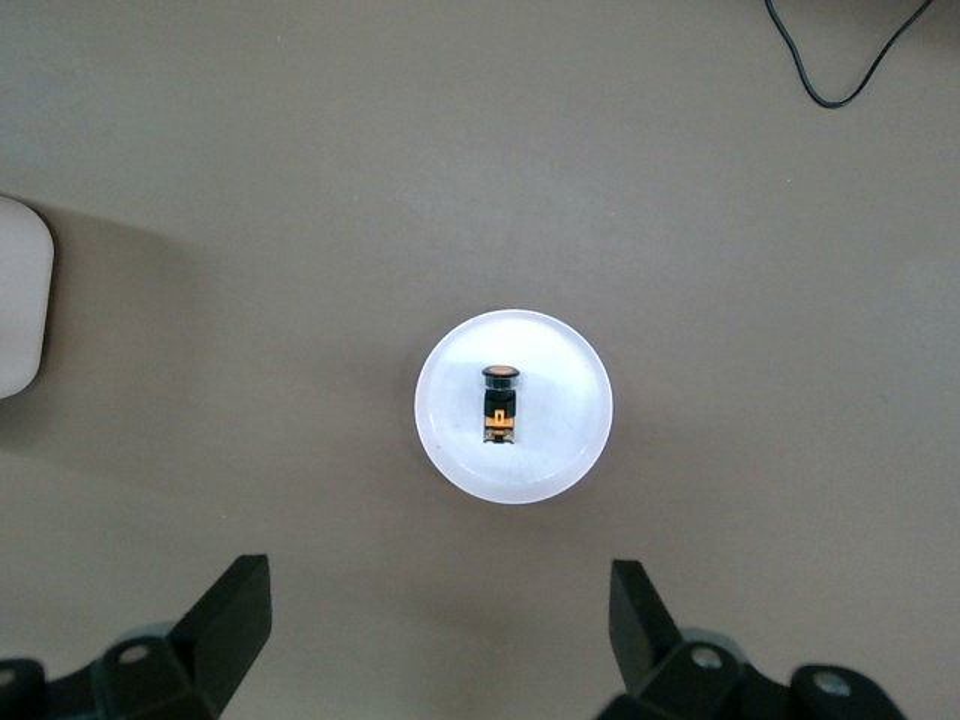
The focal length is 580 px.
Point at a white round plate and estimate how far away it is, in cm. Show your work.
Location: (564, 398)
Opposite edges: (445, 337), (583, 475)
Size in pixels = √((583 − 445)² + (475 − 337)²) = 195 px
Actual size ≈ 18.4 cm
Depth = focal length × actual size / size in pixels = 580 × 18.4 / 195 = 54.7 cm
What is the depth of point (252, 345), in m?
0.574
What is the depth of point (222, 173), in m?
0.557
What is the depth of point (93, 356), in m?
0.586
